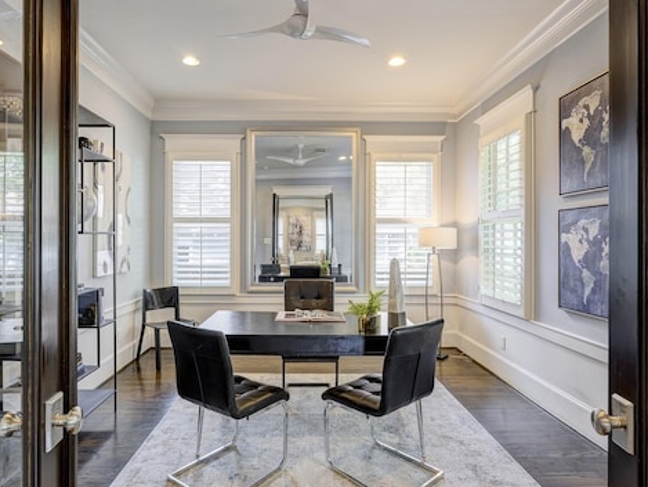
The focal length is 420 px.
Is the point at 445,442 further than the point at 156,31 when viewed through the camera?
No

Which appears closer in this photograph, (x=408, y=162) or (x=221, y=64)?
(x=221, y=64)

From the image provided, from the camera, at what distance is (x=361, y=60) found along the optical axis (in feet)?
12.3

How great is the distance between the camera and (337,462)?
2.48 meters

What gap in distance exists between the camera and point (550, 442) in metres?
2.75

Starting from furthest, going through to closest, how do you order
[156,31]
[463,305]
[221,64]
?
[463,305] > [221,64] > [156,31]

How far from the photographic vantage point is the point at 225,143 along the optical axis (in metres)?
4.98

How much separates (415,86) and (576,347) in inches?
115

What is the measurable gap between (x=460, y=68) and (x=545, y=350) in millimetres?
2631

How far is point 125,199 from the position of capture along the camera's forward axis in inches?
166

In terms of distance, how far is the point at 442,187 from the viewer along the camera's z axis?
16.7 ft

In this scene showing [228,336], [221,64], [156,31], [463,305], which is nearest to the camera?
[228,336]

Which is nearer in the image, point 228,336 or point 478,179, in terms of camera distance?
point 228,336

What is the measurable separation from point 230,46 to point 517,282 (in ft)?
10.5

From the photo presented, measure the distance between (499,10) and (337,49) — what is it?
1263 millimetres

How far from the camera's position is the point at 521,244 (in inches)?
142

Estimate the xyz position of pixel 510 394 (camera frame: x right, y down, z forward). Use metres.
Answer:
(1.60, 1.29, 3.58)

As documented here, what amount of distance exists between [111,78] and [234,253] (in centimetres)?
222

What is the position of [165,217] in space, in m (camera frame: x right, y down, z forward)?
(-1.91, -0.31, 5.02)

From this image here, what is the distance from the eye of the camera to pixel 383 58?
3727mm

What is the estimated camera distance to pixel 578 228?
2893 mm

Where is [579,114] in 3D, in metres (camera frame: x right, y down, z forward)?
(1.77, -0.89, 2.87)

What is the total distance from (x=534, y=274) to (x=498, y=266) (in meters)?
0.59
